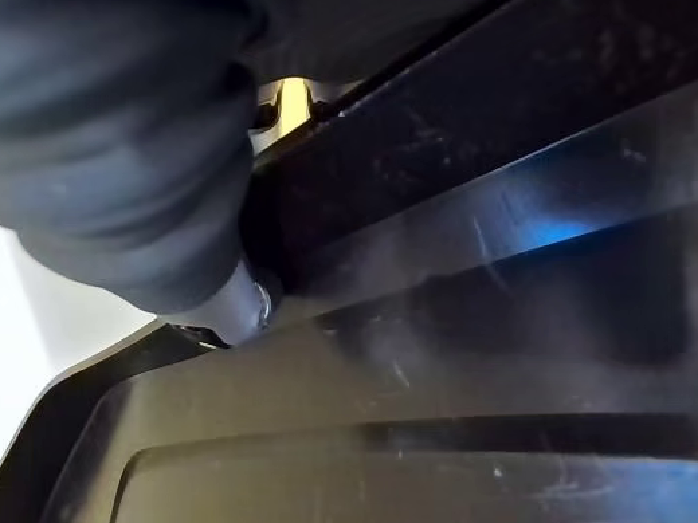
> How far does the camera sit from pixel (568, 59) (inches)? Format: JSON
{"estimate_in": 4.0}
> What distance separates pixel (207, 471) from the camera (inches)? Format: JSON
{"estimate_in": 5.6}
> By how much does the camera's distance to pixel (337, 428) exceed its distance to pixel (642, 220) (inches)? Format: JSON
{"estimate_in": 0.9}
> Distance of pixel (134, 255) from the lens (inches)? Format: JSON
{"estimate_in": 3.2}
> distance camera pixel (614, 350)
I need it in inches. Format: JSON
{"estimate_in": 3.6}
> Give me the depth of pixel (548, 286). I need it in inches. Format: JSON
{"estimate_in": 4.0}
